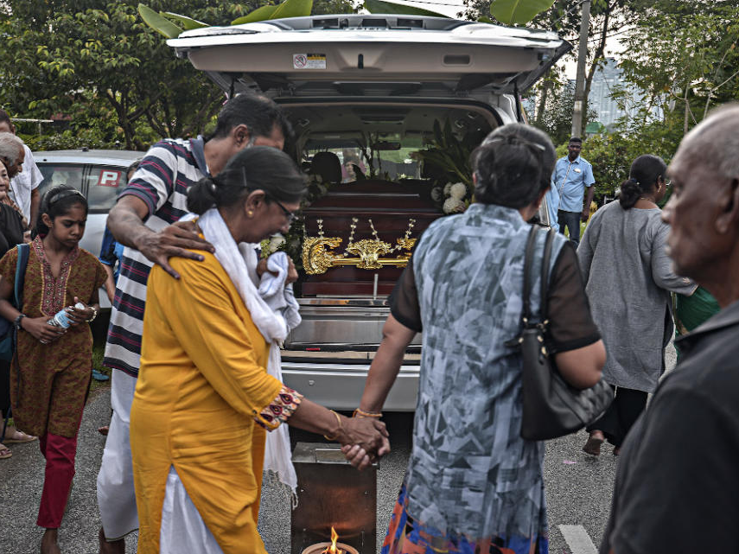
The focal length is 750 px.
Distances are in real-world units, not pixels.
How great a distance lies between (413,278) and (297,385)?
205cm

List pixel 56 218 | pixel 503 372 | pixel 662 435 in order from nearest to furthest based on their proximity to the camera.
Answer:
pixel 662 435
pixel 503 372
pixel 56 218

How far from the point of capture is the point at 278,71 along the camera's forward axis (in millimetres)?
3708

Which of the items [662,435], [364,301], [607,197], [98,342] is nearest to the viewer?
[662,435]

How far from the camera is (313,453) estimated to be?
3.12 metres

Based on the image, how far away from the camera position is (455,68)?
12.1 feet

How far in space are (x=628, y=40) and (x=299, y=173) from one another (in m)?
19.2

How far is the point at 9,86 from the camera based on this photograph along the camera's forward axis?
1323 cm

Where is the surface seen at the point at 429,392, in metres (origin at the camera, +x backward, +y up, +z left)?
(-2.03, -0.31, -0.16)

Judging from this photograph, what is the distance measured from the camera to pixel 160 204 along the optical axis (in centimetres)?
280

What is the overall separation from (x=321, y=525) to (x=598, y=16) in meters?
27.8

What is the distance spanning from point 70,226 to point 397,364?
191 cm

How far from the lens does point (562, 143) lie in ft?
87.7

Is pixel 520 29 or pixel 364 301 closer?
pixel 520 29

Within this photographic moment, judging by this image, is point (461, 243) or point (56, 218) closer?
point (461, 243)

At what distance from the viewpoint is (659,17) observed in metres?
18.0

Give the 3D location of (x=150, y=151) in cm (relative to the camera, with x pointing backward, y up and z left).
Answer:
(-287, 48, 84)

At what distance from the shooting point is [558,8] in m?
26.1

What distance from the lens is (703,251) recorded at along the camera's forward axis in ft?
3.54

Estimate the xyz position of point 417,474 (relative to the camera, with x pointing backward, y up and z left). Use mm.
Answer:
(-2034, -534, -131)

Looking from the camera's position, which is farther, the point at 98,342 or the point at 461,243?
the point at 98,342

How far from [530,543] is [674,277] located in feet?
8.08

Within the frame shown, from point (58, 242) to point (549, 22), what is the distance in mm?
25548
